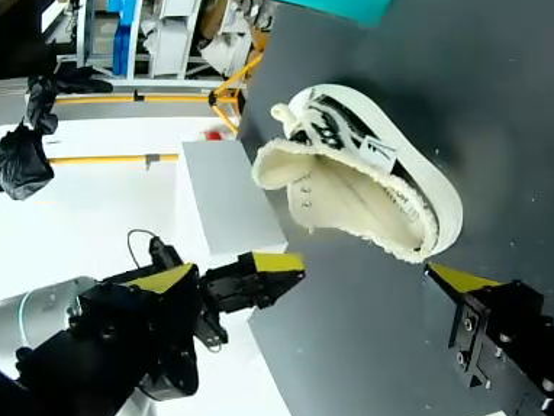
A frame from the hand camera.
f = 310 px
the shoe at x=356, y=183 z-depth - 29.0 centimetres
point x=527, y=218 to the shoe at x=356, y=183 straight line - 16.4 centimetres
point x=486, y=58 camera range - 18.5 centimetres
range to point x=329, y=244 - 42.7 centimetres
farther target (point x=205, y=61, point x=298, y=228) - point x=205, y=61
